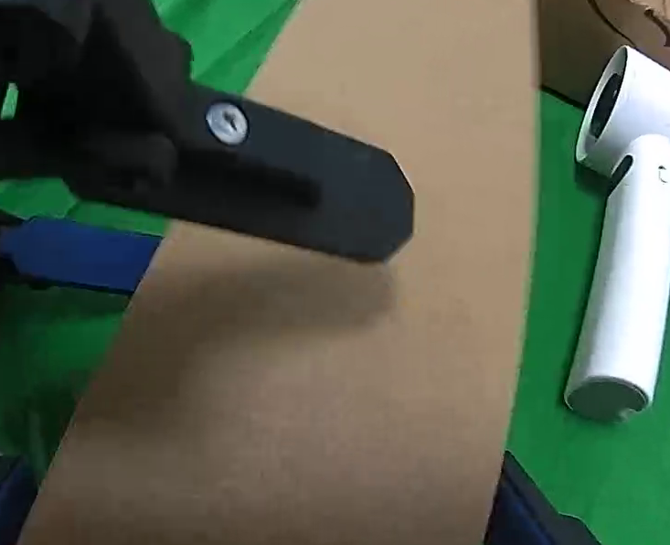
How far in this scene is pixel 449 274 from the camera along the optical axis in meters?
0.116

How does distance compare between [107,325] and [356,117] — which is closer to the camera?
[356,117]

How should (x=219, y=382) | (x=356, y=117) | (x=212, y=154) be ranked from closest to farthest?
(x=212, y=154)
(x=219, y=382)
(x=356, y=117)

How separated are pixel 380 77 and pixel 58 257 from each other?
0.377 feet

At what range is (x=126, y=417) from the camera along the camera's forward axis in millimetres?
95

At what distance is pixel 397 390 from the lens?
10.2cm

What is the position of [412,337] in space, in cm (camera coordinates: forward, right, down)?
(10.8, 1.5, 1.2)

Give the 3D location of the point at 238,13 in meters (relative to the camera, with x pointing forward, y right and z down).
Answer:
(0.285, -0.049, -0.143)

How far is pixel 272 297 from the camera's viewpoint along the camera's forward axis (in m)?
0.110

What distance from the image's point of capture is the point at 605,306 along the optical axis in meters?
0.187

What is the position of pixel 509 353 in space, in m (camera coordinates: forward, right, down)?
(0.108, 0.035, 0.016)

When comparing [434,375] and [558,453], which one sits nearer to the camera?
[434,375]

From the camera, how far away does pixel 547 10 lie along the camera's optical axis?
24.8 cm

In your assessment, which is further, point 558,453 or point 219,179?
point 558,453

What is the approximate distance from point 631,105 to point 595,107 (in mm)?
45

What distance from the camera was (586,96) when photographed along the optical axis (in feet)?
0.906

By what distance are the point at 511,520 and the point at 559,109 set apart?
250mm

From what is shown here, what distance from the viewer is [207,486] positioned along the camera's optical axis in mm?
90

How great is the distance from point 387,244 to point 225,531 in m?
0.057

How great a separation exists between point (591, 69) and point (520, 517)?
248 mm

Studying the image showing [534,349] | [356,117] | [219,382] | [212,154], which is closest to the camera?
[212,154]

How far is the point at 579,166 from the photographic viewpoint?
0.861 ft
